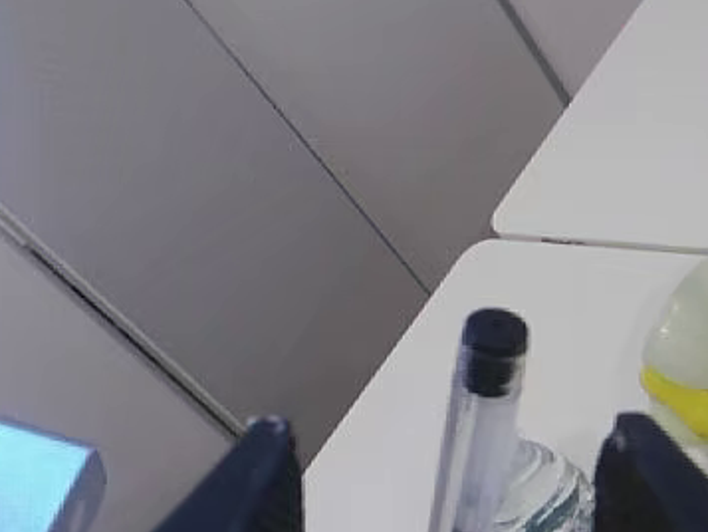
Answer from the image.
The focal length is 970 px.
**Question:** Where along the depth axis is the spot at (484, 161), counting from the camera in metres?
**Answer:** 1.73 metres.

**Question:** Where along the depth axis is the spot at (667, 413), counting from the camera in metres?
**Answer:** 0.60 metres.

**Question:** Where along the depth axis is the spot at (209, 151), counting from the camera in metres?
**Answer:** 1.42 metres.

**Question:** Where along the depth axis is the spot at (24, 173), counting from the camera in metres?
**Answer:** 1.23 metres.

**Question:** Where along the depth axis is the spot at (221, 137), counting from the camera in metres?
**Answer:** 1.44 metres.

